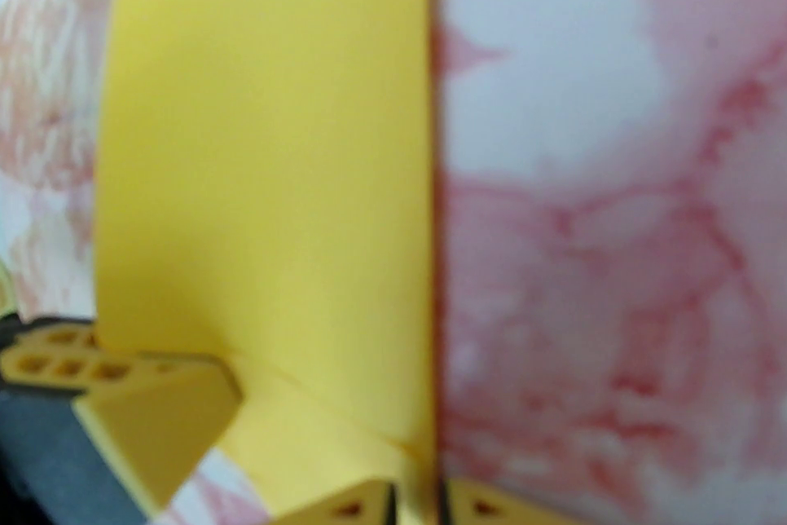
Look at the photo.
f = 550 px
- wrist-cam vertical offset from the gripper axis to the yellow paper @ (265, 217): up: 40 millimeters
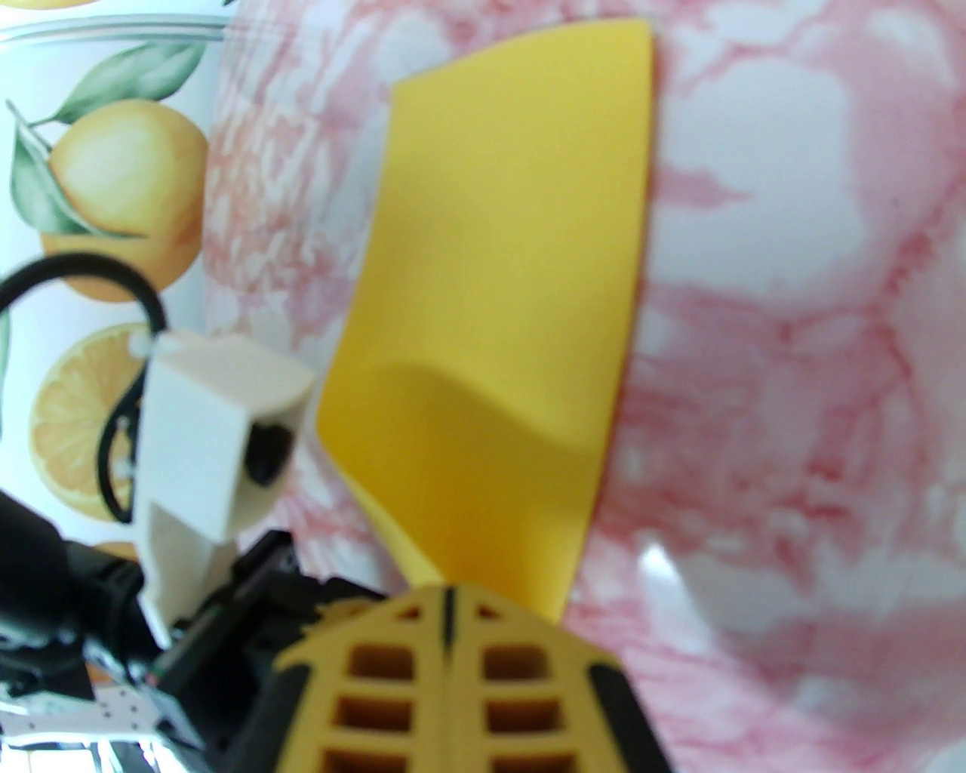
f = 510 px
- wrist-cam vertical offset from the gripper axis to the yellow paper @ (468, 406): up: 15 millimeters
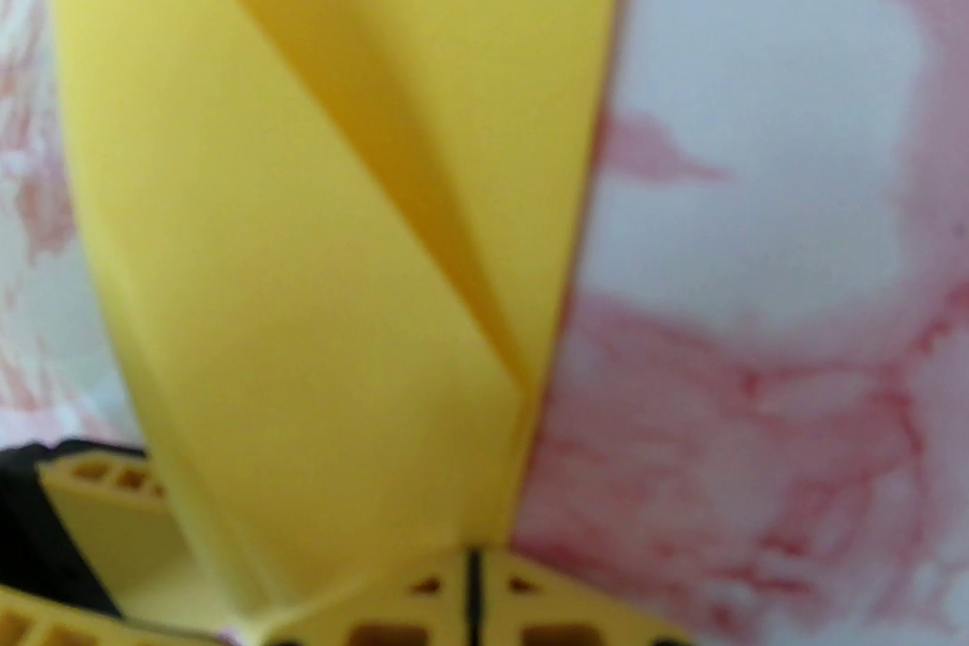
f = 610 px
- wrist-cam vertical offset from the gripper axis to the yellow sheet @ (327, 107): up: 71 millimeters
